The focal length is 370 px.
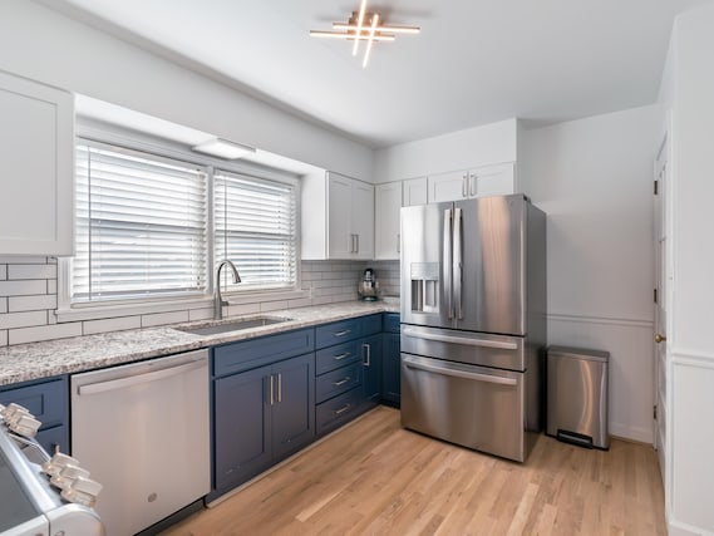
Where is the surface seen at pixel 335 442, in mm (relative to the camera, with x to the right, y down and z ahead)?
(-163, 1322, 2839)

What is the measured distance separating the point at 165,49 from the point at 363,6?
46.6 inches

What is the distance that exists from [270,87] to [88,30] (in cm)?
102

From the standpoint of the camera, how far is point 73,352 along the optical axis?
1.73m

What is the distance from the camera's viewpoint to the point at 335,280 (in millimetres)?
3962

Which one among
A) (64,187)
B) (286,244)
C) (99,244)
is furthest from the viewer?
(286,244)

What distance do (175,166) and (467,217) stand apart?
2.09m

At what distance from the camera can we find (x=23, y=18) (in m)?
1.68

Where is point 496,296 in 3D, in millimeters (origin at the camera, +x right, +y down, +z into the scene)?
(951, 198, 2580)

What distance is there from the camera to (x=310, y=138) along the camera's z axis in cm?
320

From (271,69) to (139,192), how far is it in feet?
3.80

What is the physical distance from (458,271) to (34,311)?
254 cm

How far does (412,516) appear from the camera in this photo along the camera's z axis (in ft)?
6.60

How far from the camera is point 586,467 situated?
251 centimetres

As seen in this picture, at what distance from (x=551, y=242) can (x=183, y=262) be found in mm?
2950

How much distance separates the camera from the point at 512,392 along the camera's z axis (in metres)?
2.55

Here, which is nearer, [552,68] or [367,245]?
[552,68]

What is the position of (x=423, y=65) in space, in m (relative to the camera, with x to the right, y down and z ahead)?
(0.40, -1.23, 2.29)

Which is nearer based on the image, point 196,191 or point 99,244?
point 99,244

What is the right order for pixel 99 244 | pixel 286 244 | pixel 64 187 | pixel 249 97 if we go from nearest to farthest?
pixel 64 187 → pixel 99 244 → pixel 249 97 → pixel 286 244

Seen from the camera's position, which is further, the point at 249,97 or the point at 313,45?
the point at 249,97

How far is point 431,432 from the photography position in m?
2.90

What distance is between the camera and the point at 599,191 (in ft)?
9.92
